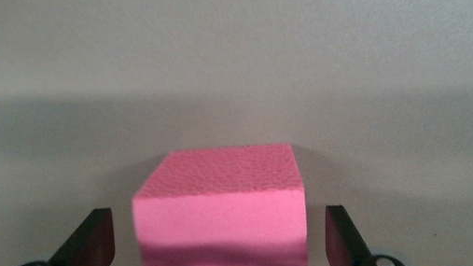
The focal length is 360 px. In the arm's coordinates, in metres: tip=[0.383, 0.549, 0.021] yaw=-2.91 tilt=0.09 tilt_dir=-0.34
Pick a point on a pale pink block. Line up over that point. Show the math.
Pale pink block: pixel (220, 217)
Where the gripper would land: (221, 211)
Error right in the image ≈ 0.006 m
Error up in the image ≈ 0.015 m
Image right, in the arm's axes = (cos(yaw), sin(yaw)) = (cos(-2.91), sin(-2.91)) = (-0.973, -0.230)
Image up, in the arm's axes = (-sin(yaw), cos(yaw)) = (0.230, -0.973)
Move = error right × image right + error up × image up = 0.006 × (-0.973, -0.230) + 0.015 × (0.230, -0.973) = (-0.002, -0.016) m
New position = tip + move = (0.383, 0.549) + (-0.002, -0.016) = (0.381, 0.533) m
Length of the move = √((-0.002)² + (-0.016)²) = 0.016 m
Lined up before the move (within 0.02 m)? 0.016 < 0.02, so yes
